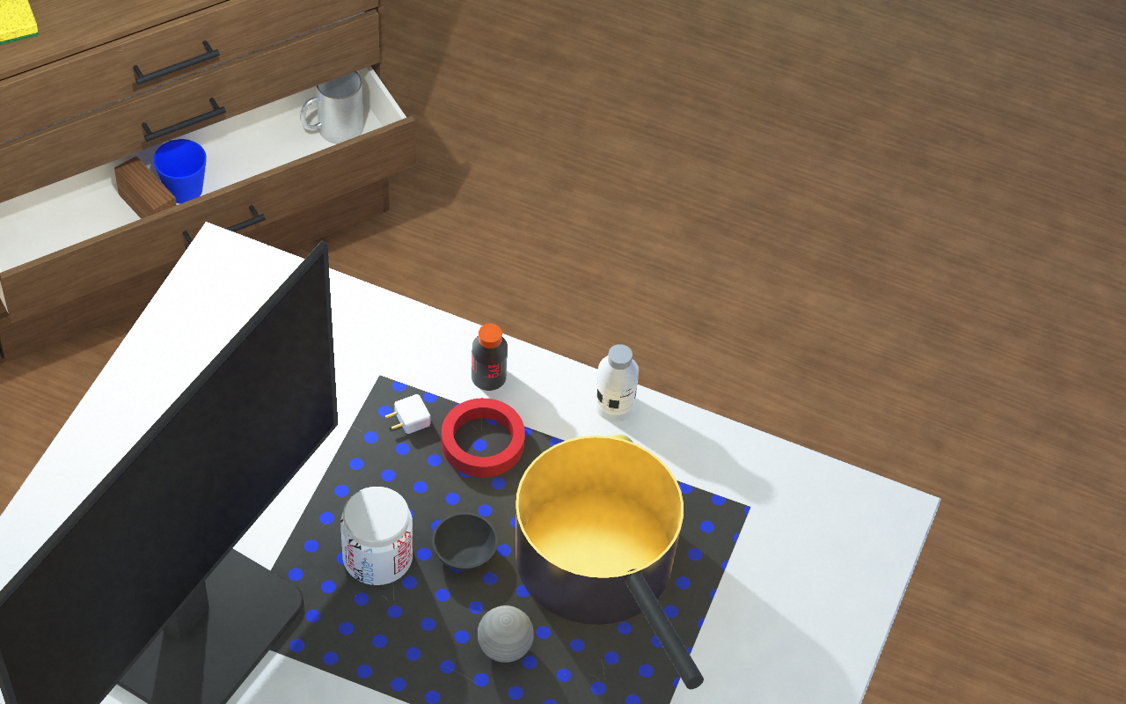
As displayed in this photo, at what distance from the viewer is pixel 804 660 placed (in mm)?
2668

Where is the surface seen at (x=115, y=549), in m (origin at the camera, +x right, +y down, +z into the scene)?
(-0.468, 0.207, 2.331)

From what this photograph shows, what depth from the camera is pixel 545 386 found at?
288.9cm

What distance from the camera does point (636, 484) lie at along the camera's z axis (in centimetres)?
275.8

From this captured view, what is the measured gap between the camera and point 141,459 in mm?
2284

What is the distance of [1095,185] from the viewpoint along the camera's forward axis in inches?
168.27

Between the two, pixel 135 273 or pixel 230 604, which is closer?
pixel 230 604

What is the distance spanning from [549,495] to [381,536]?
0.248 meters

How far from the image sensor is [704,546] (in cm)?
275.5

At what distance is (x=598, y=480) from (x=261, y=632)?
1.499ft

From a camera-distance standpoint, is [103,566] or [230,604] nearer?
[103,566]

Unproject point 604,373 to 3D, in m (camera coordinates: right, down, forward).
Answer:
(0.052, 0.027, 2.801)

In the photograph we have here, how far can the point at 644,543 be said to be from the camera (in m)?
2.750

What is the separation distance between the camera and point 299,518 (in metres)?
2.752

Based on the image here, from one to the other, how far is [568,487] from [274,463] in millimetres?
389

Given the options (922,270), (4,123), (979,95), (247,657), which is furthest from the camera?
(979,95)

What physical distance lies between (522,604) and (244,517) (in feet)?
1.162
